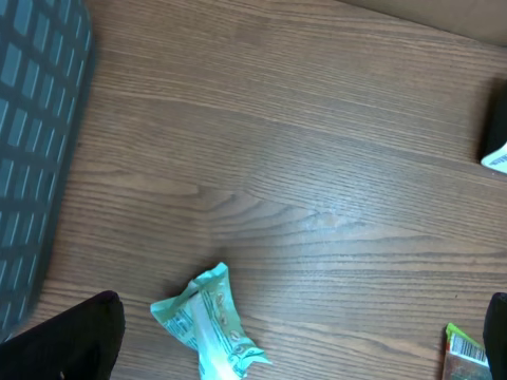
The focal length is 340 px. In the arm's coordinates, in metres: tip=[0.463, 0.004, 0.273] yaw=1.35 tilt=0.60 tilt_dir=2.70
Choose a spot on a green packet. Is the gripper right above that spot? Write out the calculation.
Green packet: pixel (198, 316)
Going straight down, the gripper lands at: (259, 254)
Gap right in the picture ≈ -0.057 m
Gap up in the picture ≈ -0.053 m
Picture right, in the arm's axes = (cos(yaw), sin(yaw)) = (cos(1.35), sin(1.35)) = (0.219, 0.976)
Picture up, in the arm's axes = (-sin(yaw), cos(yaw)) = (-0.976, 0.219)
Move = gap right * picture right + gap up * picture up = -0.057 * (0.219, 0.976) + (-0.053) * (-0.976, 0.219) = (0.039, -0.067) m
Target = tip + move = (0.463, 0.004) + (0.039, -0.067) = (0.502, -0.063) m
Length of the move = sqrt(0.039^2 + (-0.067)^2) = 0.078 m
Lined up (within 0.02 m)? 0.078 >= 0.02, so no
